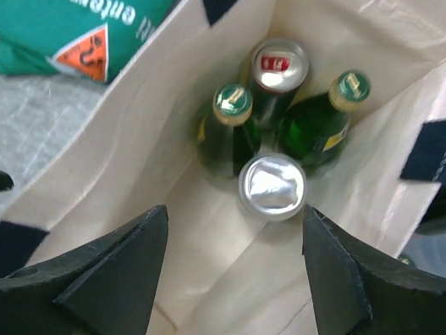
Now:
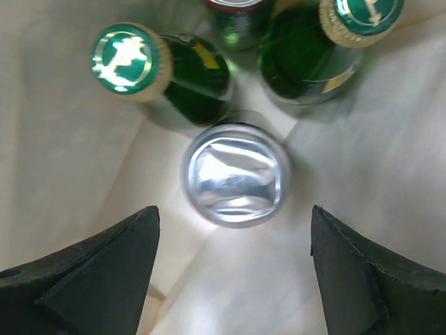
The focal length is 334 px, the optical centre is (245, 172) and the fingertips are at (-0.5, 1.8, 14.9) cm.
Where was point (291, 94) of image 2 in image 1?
[299, 156]
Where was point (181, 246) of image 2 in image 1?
[199, 278]
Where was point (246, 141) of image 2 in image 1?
[282, 162]
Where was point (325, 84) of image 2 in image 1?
[326, 142]
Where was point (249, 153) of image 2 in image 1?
[284, 169]
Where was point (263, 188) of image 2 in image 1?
[291, 192]
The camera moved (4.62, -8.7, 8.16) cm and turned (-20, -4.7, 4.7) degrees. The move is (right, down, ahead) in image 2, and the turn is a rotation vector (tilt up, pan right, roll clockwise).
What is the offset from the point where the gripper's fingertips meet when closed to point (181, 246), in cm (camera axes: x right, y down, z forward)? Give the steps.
Same point in image 1: (199, 278)
Lens distortion: small
Without the rotation = (199, 278) rotated by (20, 4.7, -4.7) degrees = (232, 160)
Shift in y = 160 - 246 = -86 px
Pixels from centre = 160 - 172 = -12 px
Depth = (focal length · move down - pixels from centre · move ahead) / shift = (334 · (-8.7) - (-12) · 8.16) / (-86) = (-2905.8 - (-97.92)) / (-86) = -2807.88 / (-86) = 32.6 cm
Right of the camera = (x - centre x) · depth / focal length = (181 - 245) · 32.6 / 334 = -6.2 cm
Down from the camera = (y - centre y) · depth / focal length = (246 - 172) · 32.6 / 334 = 7.2 cm
Offset = (right, down, depth) - fingertips = (-6.2, 7.2, 32.6) - (-0.5, 1.8, 14.9) = (-5.7, 5.4, 17.7) cm
Between the fingers? no
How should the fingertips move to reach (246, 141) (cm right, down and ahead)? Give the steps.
Same point in image 1: (282, 162)
Lens distortion: small
Without the rotation = (282, 162) rotated by (20, 4.7, -4.7) degrees = (308, 33)
Shift in y = 33 - 141 = -108 px
Pixels from centre = 33 - 172 = -139 px
Depth = (focal length · move down - pixels from centre · move ahead) / shift = (334 · (-8.7) - (-139) · 8.16) / (-108) = (-2905.8 - (-1134.24)) / (-108) = -1771.56 / (-108) = 16.4 cm
Right of the camera = (x - centre x) · depth / focal length = (246 - 245) · 16.4 / 334 = 0.0 cm
Down from the camera = (y - centre y) · depth / focal length = (141 - 172) · 16.4 / 334 = -1.5 cm
Offset = (right, down, depth) - fingertips = (0.0, -1.5, 16.4) - (-0.5, 1.8, 14.9) = (0.5, -3.3, 1.5) cm
Between the fingers? no
